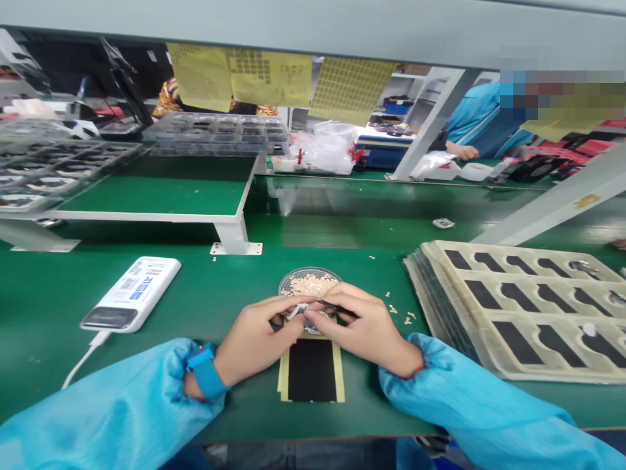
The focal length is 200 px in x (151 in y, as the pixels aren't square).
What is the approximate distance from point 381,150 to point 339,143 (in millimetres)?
187

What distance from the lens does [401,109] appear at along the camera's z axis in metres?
2.433

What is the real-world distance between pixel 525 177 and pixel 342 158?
747 mm

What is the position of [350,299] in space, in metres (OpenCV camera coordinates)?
(0.043, 0.103, 0.249)

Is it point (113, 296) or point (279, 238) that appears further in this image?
point (279, 238)

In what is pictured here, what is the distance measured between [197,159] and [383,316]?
1.765ft

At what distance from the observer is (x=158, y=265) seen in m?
0.328

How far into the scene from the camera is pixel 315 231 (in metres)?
0.476

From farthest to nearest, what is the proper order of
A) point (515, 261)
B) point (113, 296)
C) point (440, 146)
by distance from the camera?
point (440, 146) > point (515, 261) > point (113, 296)

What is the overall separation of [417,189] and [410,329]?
689 mm

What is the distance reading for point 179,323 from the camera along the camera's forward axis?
292mm

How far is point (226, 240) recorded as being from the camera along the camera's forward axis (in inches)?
13.64

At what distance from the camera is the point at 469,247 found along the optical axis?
1.184 feet

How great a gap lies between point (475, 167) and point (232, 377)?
105.8 centimetres

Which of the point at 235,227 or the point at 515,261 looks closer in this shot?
the point at 235,227

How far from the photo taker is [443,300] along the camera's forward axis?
1.055 ft

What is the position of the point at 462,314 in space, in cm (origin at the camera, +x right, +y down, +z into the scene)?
(19.7, 14.1, 28.5)

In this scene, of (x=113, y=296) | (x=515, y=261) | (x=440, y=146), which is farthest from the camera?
(x=440, y=146)

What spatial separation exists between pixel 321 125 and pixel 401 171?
0.333m

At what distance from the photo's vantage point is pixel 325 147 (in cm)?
64.3

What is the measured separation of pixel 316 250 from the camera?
43.5cm

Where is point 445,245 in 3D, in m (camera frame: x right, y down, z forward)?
(0.221, 0.023, 0.359)
